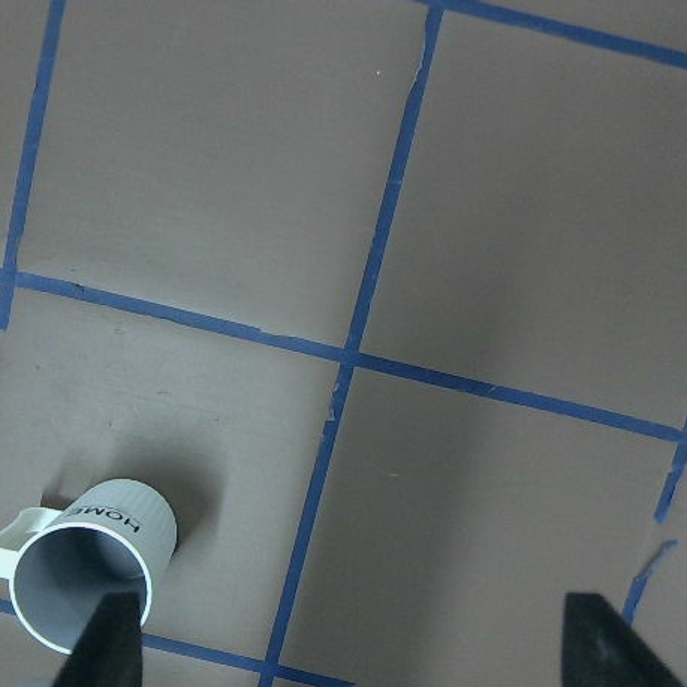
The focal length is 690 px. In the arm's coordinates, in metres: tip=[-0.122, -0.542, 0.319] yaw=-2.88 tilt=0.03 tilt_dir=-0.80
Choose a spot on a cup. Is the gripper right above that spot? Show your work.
Cup: at (60, 560)
Going straight down, the gripper lands at: (321, 402)
Gap right in the image: about -0.178 m
Gap up in the image: about -0.099 m
Image right, in the arm's axes = (cos(yaw), sin(yaw)) = (cos(-2.88), sin(-2.88)) = (-0.966, -0.259)
Image up, in the arm's axes = (-sin(yaw), cos(yaw)) = (0.259, -0.966)
Move = gap right * image right + gap up * image up = -0.178 * (-0.966, -0.259) + (-0.099) * (0.259, -0.966) = (0.146, 0.142) m
New position = tip + move = (-0.122, -0.542) + (0.146, 0.142) = (0.024, -0.400) m
Distance to move = sqrt(0.146^2 + 0.142^2) = 0.204 m
Lined up (within 0.02 m)? 0.204 >= 0.02, so no
